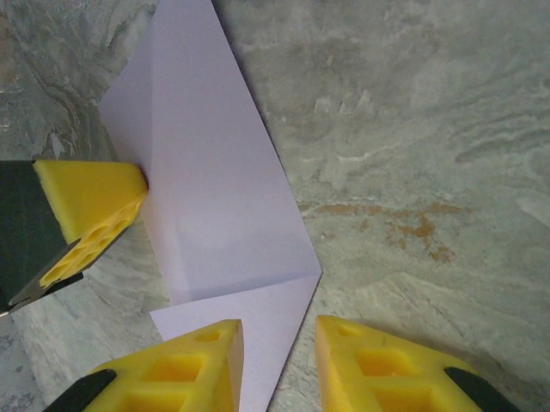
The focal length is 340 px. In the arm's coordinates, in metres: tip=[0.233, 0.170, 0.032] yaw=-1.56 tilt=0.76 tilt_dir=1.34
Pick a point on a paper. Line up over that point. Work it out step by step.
Paper: pixel (226, 229)
Spot straight below the gripper: (318, 305)
Offset right in the picture ≈ -0.042 m
Offset up in the picture ≈ 0.016 m
Picture right, in the arm's axes = (cos(yaw), sin(yaw)) = (cos(-1.56), sin(-1.56)) = (0.011, -1.000)
Picture up, in the arm's axes = (-sin(yaw), cos(yaw)) = (1.000, 0.011)
Move = offset right × picture right + offset up × picture up = -0.042 × (0.011, -1.000) + 0.016 × (1.000, 0.011) = (0.016, 0.042) m
New position = tip + move = (0.233, 0.170) + (0.016, 0.042) = (0.249, 0.212) m
Distance to move = √(0.016² + 0.042²) = 0.045 m
Already lined up (within 0.02 m)? 0.045 ≥ 0.02, so no
